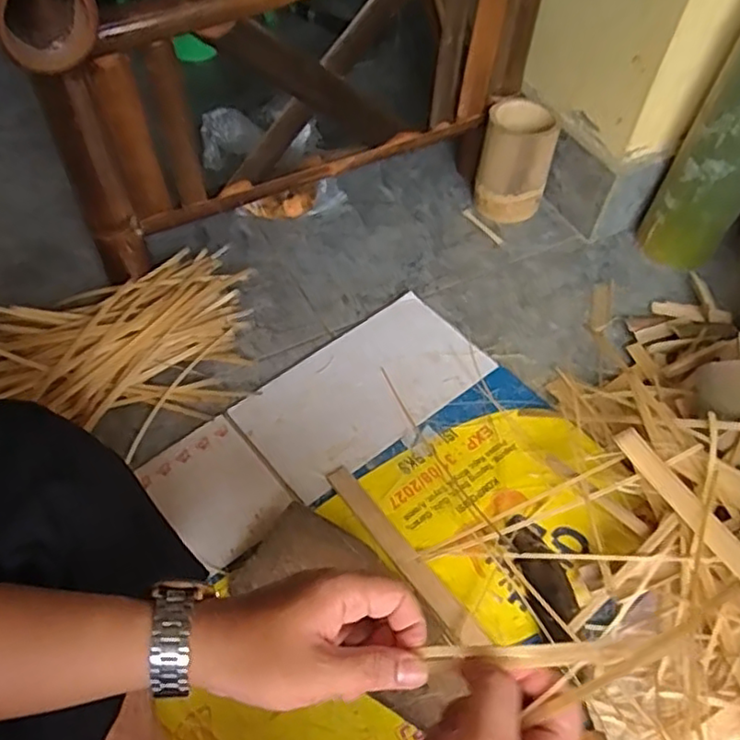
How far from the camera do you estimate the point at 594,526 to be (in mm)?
624

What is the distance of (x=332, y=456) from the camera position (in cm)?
65.9

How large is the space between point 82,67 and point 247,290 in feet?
1.015

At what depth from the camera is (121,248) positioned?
0.727 m

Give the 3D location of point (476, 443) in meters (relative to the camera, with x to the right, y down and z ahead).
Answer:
(0.107, 0.079, 0.686)

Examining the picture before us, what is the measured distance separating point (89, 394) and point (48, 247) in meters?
0.323

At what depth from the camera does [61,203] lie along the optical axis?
36.22 inches

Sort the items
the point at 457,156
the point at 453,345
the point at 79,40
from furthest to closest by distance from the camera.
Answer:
the point at 457,156 → the point at 453,345 → the point at 79,40

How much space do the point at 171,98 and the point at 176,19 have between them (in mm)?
72

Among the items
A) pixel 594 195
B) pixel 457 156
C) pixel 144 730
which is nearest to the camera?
pixel 144 730

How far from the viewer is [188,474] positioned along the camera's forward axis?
2.121 feet

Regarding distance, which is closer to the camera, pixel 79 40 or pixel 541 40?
pixel 79 40

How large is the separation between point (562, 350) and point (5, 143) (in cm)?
90.6

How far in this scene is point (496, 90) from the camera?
84.8 cm

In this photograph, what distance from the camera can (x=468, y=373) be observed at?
2.417ft

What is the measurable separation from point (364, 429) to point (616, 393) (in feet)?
0.884

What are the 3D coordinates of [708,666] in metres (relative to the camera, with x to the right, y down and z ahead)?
(0.266, 0.240, 0.536)

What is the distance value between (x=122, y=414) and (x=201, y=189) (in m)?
0.274

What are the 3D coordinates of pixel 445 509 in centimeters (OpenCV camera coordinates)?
(7.1, 13.8, 63.5)

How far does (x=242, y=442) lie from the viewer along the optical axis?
0.668 meters

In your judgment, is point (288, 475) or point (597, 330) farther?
point (597, 330)

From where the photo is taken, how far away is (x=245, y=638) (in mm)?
329

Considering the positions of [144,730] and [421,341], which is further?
[421,341]
